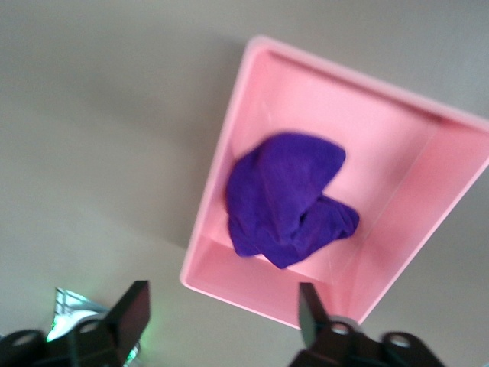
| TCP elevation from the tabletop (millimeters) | 268 |
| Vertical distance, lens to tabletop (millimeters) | 384 |
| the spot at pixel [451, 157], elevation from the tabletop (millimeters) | 57 |
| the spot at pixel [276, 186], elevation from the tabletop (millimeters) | 36 |
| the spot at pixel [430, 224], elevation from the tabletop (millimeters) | 94 |
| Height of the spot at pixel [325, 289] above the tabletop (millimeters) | 16 |
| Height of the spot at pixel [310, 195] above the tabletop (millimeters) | 37 |
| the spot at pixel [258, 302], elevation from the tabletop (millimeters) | 87 |
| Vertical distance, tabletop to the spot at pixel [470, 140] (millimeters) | 68 |
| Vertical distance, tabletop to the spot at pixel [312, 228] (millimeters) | 45 |
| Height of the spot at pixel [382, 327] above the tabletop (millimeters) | 0 |
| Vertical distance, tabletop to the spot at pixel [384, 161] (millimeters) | 0 |
